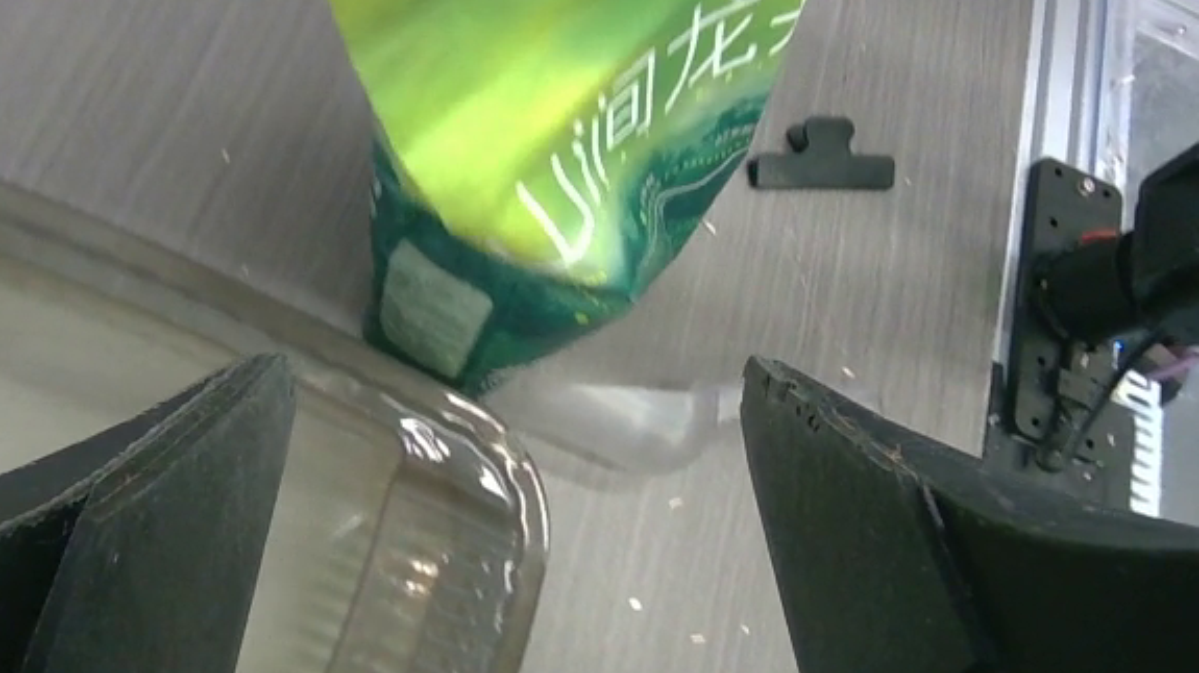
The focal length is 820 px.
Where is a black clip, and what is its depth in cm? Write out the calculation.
Pixel: (820, 163)
Edge pixels: (820, 187), (821, 117)
Apparent span = √((821 - 820)² + (187 - 117)²) = 70 px
Actual span ≈ 4.4 cm
Depth = focal length × actual span / apparent span = 820 × 4.4 / 70 = 51.5 cm
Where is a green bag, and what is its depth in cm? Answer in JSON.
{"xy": [566, 69], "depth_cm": 23.4}
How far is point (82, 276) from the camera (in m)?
0.299
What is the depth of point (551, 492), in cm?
42.3
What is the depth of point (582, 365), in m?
0.446
